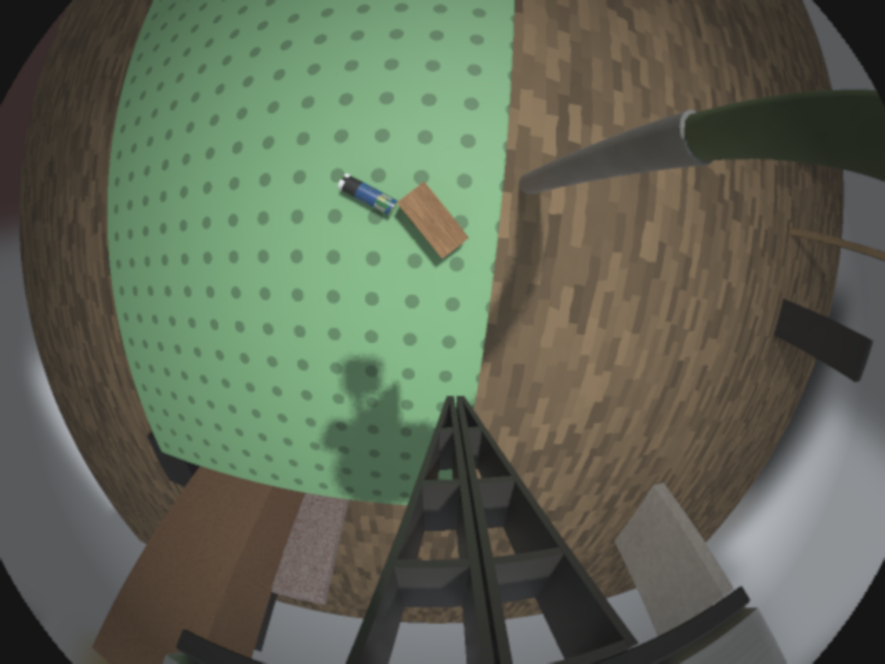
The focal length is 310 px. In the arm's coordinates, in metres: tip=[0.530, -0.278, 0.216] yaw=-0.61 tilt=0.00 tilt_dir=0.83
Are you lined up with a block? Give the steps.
Block: at (433, 219)
Spot straight below the gripper: (439, 285)
Error right in the picture ≈ -0.008 m
Error up in the picture ≈ 0.080 m
Picture right, in the arm's axes = (cos(yaw), sin(yaw)) = (cos(-0.61), sin(-0.61)) = (0.820, -0.573)
Picture up, in the arm's axes = (-sin(yaw), cos(yaw)) = (0.573, 0.820)
Move = error right · picture right + error up · picture up = -0.008 · (0.820, -0.573) + 0.080 · (0.573, 0.820) = (0.039, 0.070) m
New position = tip + move = (0.530, -0.278) + (0.039, 0.070) = (0.569, -0.208) m
Length of the move = √(0.039² + 0.070²) = 0.080 m
Lined up (within 0.02 m)? 0.080 ≥ 0.02, so no
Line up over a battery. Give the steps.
Battery: at (367, 194)
Spot straight below the gripper: (439, 285)
Error right in the picture ≈ -0.082 m
Error up in the picture ≈ 0.111 m
Picture right, in the arm's axes = (cos(yaw), sin(yaw)) = (cos(-0.61), sin(-0.61)) = (0.820, -0.573)
Picture up, in the arm's axes = (-sin(yaw), cos(yaw)) = (0.573, 0.820)
Move = error right · picture right + error up · picture up = -0.082 · (0.820, -0.573) + 0.111 · (0.573, 0.820) = (-0.004, 0.138) m
New position = tip + move = (0.530, -0.278) + (-0.004, 0.138) = (0.526, -0.140) m
Length of the move = √((-0.004)² + 0.138²) = 0.138 m
Lined up before the move (within 0.02 m)? 0.138 ≥ 0.02, so no
